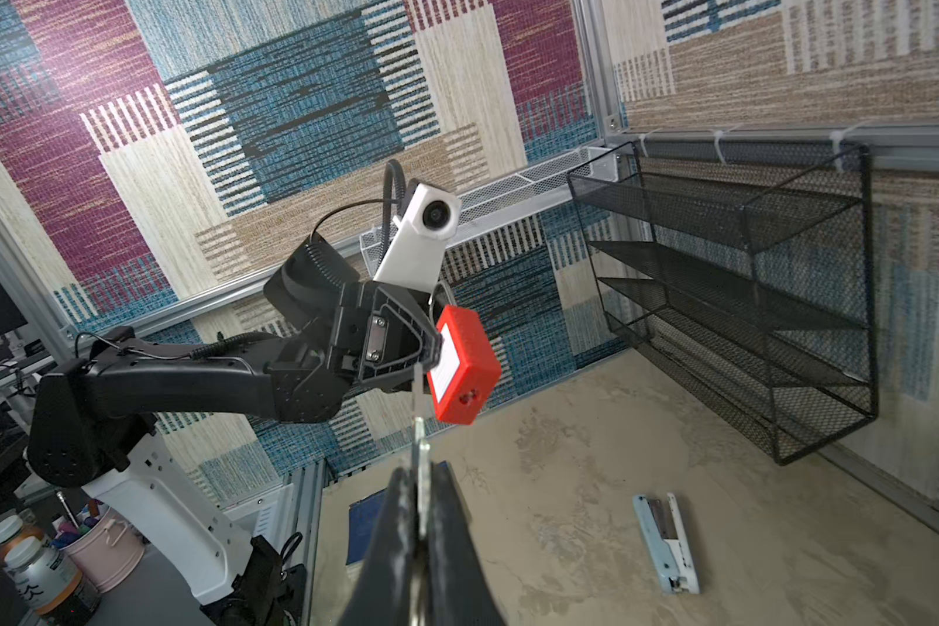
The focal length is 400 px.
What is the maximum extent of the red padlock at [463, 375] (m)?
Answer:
around 0.056 m
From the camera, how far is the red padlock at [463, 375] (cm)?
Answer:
around 18.6 cm
